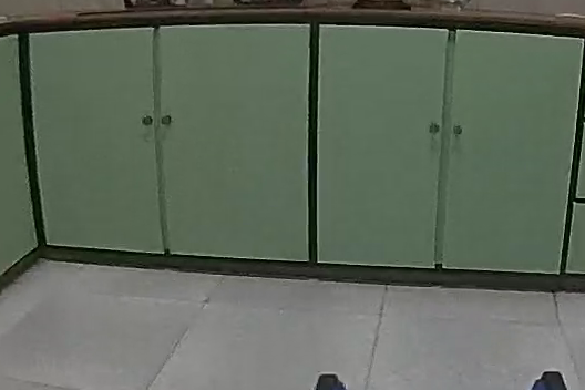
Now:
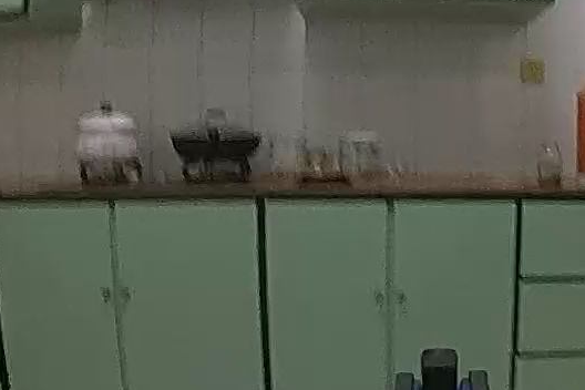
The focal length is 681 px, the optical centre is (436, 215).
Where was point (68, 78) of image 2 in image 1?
out of view
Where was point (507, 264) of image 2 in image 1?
[571, 104]
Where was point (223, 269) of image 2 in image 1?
[271, 94]
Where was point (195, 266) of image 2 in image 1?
[242, 91]
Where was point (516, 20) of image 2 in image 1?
out of view
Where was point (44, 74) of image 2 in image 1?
out of view
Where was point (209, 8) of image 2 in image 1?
out of view
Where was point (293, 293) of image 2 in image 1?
[343, 120]
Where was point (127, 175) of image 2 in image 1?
out of view
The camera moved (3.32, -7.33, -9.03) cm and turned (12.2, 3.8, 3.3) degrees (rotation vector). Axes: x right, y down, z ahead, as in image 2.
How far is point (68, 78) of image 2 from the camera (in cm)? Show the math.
Same point in image 1: out of view, so can't triangulate
Estimated depth ≈ 230.4 cm
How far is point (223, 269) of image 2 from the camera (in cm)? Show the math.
Same point in image 1: (271, 94)
Lens distortion: too large to triangulate
Estimated depth ≈ 190.8 cm
